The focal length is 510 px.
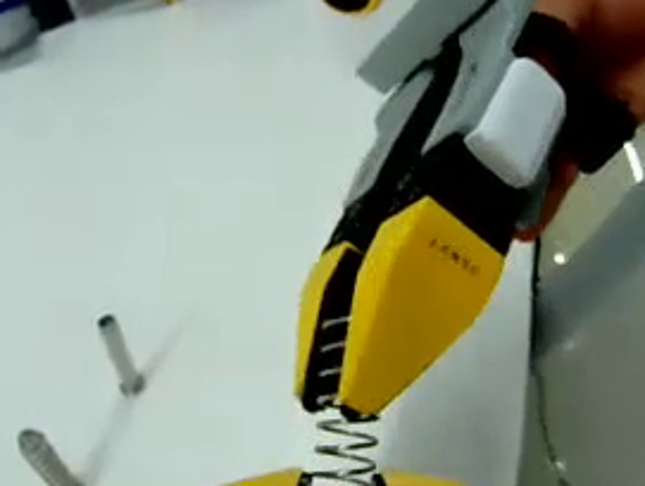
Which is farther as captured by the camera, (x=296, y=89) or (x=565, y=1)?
(x=296, y=89)

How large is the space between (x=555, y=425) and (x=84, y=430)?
0.295 m

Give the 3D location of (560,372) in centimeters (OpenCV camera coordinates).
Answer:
(16.5, 9.1, 31.5)

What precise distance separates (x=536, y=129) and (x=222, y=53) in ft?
2.737

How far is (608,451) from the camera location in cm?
24.5

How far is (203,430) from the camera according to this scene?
0.890ft

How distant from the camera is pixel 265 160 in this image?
52.4 cm

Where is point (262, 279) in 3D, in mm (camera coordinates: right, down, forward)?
(-44, 28, 375)

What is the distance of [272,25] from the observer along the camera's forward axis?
103.5cm

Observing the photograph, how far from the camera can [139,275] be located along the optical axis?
14.83 inches

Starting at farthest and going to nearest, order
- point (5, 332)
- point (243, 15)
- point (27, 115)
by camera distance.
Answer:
1. point (243, 15)
2. point (27, 115)
3. point (5, 332)

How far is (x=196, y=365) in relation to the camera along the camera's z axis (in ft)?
1.014

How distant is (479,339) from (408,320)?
0.241 metres

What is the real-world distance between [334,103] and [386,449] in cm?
49.7

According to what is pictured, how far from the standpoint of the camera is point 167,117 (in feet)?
2.034

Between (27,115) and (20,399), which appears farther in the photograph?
(27,115)

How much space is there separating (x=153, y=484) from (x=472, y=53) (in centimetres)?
25.3

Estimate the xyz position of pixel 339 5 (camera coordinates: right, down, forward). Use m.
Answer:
(0.006, -0.085, 0.167)

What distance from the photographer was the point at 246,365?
0.311 metres

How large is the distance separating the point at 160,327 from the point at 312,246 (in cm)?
14.0

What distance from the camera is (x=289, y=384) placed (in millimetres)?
299

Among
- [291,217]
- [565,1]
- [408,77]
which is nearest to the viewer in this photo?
[565,1]
